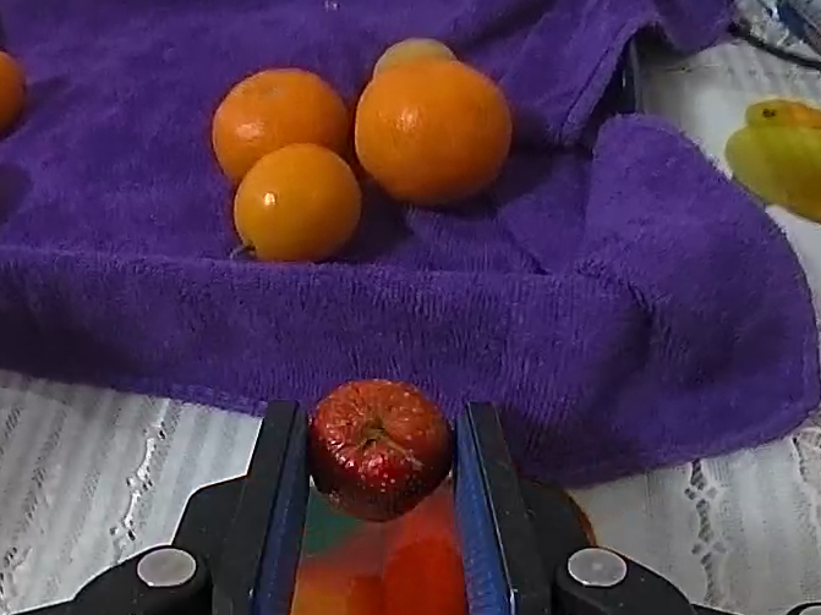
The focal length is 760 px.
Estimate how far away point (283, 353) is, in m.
0.158
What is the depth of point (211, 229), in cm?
21.6
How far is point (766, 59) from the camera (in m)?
0.250
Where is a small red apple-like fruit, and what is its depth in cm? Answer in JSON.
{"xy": [382, 446], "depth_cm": 10.7}
